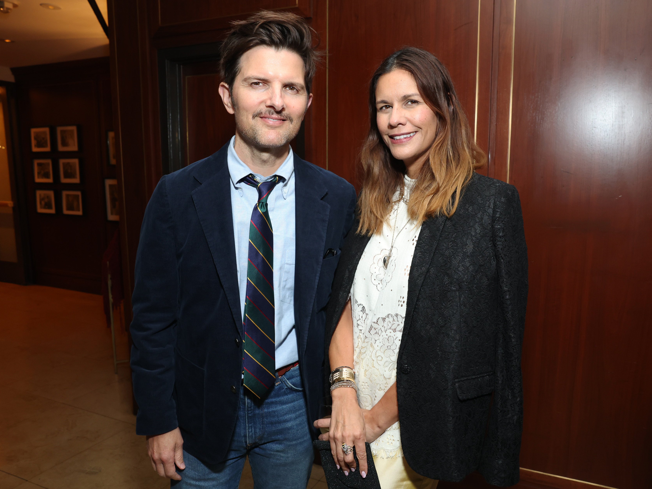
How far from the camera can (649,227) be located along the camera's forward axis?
203 centimetres

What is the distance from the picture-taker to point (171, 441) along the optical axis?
1462mm

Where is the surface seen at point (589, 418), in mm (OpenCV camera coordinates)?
(1283, 847, 2198)

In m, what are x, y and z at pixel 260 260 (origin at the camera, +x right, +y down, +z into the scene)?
(-0.21, 0.05, 1.42)

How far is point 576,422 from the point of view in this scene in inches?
87.5

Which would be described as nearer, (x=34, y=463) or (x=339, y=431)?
(x=339, y=431)

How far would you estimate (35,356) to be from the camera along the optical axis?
14.4 feet

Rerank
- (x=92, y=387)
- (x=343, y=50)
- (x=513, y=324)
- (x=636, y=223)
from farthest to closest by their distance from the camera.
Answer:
(x=92, y=387), (x=343, y=50), (x=636, y=223), (x=513, y=324)

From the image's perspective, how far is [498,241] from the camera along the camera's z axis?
128 centimetres

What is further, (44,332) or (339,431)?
(44,332)

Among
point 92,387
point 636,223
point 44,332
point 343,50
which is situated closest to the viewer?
point 636,223

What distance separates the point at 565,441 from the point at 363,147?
1.79 metres

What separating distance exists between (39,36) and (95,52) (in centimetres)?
76

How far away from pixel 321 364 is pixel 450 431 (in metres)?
0.49

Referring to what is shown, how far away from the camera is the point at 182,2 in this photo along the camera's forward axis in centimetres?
271

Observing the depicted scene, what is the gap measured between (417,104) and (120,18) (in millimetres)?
2360

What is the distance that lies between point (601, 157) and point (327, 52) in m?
1.46

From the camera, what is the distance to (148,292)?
1405 mm

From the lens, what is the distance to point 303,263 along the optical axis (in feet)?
4.91

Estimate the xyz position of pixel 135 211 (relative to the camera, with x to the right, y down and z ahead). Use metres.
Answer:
(-1.27, -0.22, 3.00)

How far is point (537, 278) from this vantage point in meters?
2.22

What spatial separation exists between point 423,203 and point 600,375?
146 cm

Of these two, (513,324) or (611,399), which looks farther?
(611,399)
